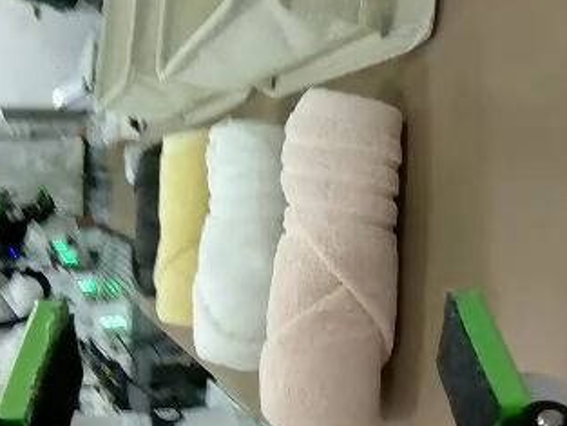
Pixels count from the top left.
farther item, pixel (105,66) vs pixel (493,294) - pixel (105,66)
farther item, pixel (91,332) vs pixel (15,249) - pixel (91,332)
farther item, pixel (392,144) vs pixel (513,245) - pixel (392,144)
viewer distance to pixel (499,6) - 33.7 cm
spatial distance pixel (493,294) to pixel (499,6) - 15.7 cm
